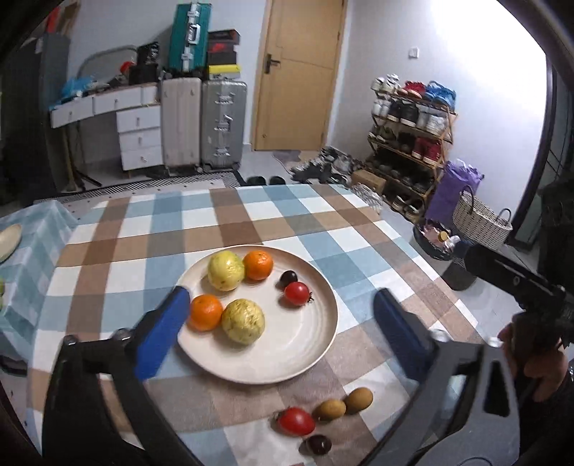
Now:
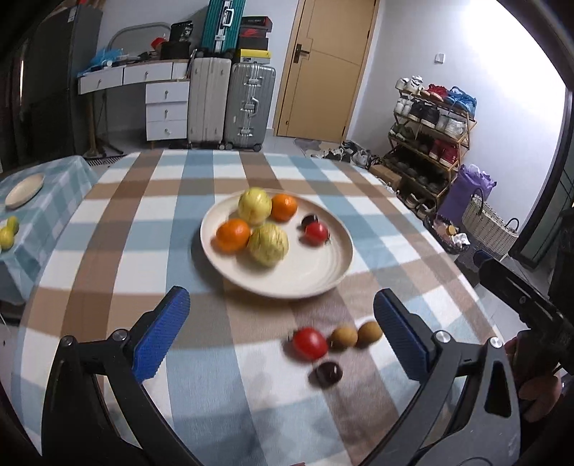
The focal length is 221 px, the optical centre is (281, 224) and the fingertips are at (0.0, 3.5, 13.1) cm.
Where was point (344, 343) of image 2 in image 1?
[332, 416]
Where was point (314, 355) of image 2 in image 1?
[301, 433]
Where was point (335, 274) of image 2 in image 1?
[320, 343]
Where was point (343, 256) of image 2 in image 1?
[328, 319]
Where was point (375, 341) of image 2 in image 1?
[365, 408]
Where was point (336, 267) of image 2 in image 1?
[321, 333]
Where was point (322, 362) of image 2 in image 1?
[311, 436]
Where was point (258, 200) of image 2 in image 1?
[228, 268]
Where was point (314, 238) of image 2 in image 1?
[294, 300]
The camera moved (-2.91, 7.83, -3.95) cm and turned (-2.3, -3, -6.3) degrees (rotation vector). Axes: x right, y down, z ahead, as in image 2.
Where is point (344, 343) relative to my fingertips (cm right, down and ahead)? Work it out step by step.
Match in image 1: (332, 416)
Lens distortion: too large to triangulate
Depth by eye ≈ 21.6 cm
Right of the camera ≈ 7.1 cm
Down from the camera ≈ 13.4 cm
From the fingertips = (right, down, depth) - fingertips = (7.1, 13.4, 21.6) - (0.0, 3.5, 13.1) = (7.1, 9.9, 8.5) cm
If I closed now, would that point be between the fingertips? no
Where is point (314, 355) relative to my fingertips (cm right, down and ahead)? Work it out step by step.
Match in image 1: (301, 433)
Lens distortion: too large to triangulate
Depth by eye ≈ 19.9 cm
Right of the camera ≈ 3.4 cm
Down from the camera ≈ 13.6 cm
From the fingertips = (right, down, depth) - fingertips = (3.4, 13.6, 19.9) - (0.0, 3.5, 13.1) = (3.4, 10.1, 6.8) cm
If I closed now, would that point be between the fingertips? no
